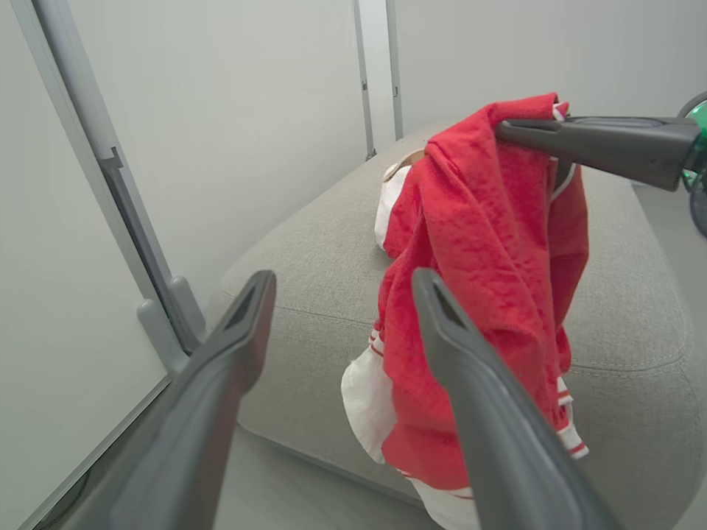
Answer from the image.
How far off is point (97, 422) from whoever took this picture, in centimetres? About 59.0 centimetres
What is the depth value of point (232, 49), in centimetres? About 77.7 centimetres
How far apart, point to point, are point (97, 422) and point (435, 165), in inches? About 27.3 inches
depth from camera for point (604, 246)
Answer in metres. About 0.379 metres
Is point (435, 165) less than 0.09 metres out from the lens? No
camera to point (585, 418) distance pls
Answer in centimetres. About 28.0 centimetres
